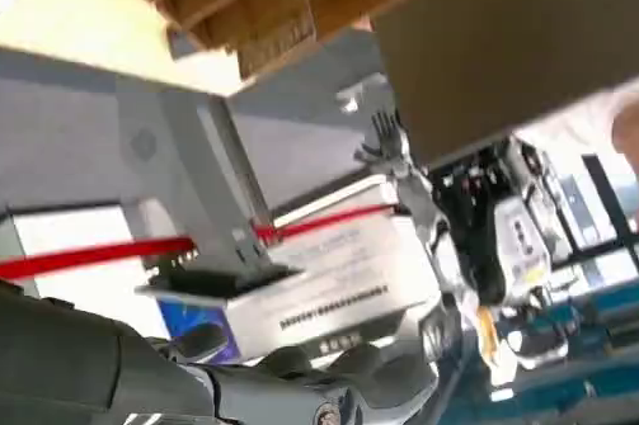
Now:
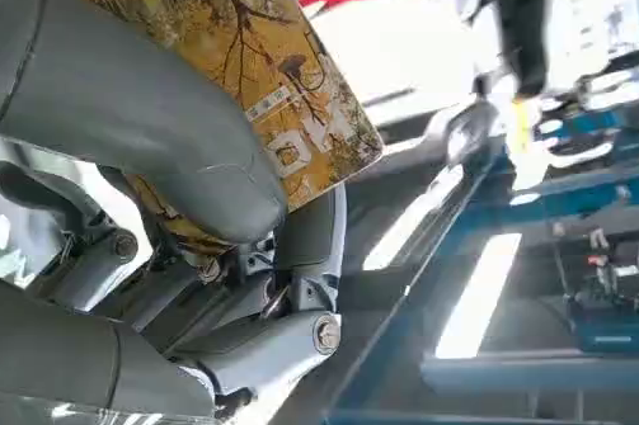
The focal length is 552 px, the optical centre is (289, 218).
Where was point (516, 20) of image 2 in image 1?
[468, 246]
